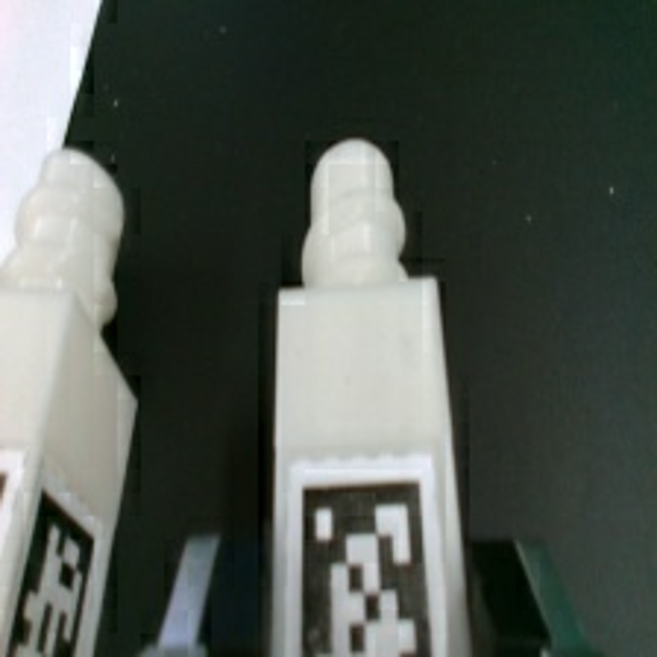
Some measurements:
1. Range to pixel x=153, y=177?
roughly 13.8 cm
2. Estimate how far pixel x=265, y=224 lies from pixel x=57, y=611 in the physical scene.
roughly 7.1 cm
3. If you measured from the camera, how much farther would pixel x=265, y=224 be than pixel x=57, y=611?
roughly 4.3 cm
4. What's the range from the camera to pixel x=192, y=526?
roughly 10.7 cm
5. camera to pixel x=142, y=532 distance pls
roughly 10.7 cm
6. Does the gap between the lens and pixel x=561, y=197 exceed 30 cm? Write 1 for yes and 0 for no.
0
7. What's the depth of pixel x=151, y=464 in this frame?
roughly 11.2 cm
